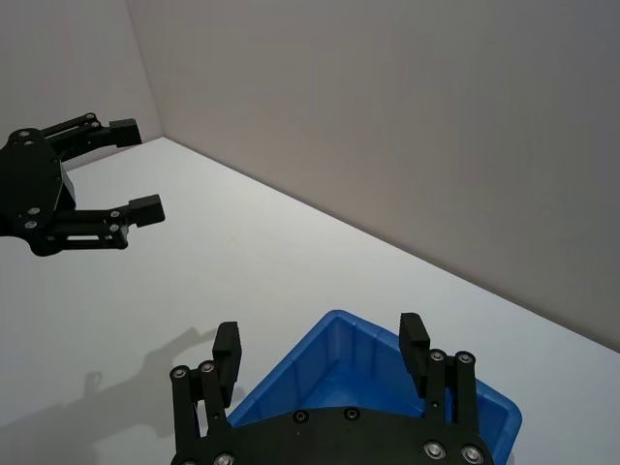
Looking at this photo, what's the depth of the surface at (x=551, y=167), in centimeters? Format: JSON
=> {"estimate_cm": 36.1}
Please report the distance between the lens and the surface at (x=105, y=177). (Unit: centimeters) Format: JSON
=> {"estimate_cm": 76.1}
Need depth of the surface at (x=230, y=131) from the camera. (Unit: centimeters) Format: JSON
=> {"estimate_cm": 71.0}
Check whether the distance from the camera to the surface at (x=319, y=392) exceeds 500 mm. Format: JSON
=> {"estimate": false}
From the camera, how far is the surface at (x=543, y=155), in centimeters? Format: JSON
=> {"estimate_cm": 36.0}
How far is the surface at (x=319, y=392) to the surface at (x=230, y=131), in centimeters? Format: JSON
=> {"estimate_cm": 50.8}
